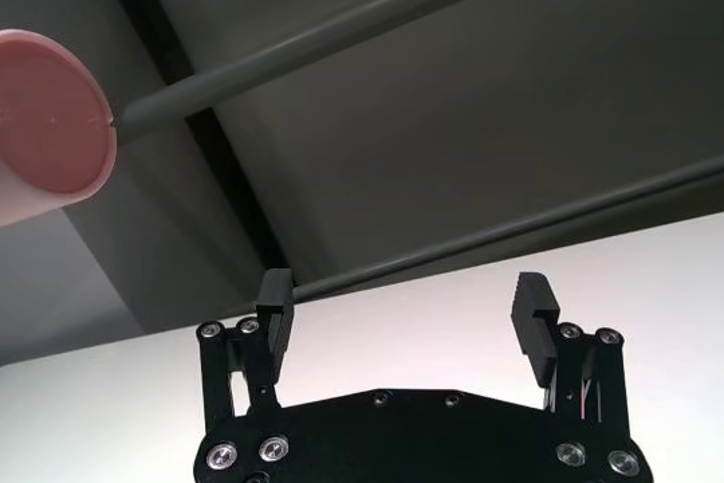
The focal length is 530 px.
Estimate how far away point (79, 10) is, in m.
0.81
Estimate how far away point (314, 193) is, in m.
1.00
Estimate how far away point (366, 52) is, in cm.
88.2
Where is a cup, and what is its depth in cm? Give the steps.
Pixel: (18, 148)
Edge pixels: (27, 31), (27, 218)
Apparent size = 218 - 31 = 187 px
Real size ≈ 5.6 cm
Depth = focal length · real size / apparent size = 530 · 5.6 / 187 = 15.9 cm
